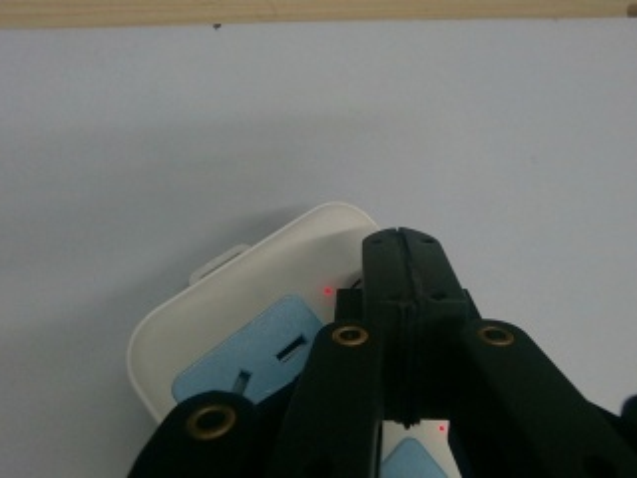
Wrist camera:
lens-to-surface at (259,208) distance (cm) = 14.6
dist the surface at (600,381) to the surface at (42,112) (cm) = 20.9
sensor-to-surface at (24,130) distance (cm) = 13.8
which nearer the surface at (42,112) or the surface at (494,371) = surface at (494,371)
